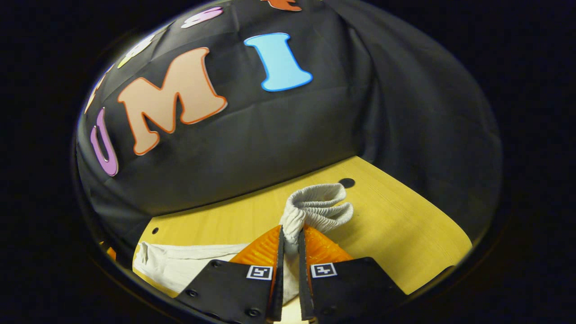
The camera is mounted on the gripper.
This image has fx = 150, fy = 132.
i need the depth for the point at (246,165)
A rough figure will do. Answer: Roughly 451 millimeters
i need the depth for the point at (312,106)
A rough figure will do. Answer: Roughly 415 millimeters
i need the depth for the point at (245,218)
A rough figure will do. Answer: Roughly 404 millimeters
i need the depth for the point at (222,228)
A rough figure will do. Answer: Roughly 372 millimeters
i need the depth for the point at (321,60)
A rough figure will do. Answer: Roughly 344 millimeters
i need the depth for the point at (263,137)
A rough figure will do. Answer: Roughly 421 millimeters
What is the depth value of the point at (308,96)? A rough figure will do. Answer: Roughly 395 millimeters
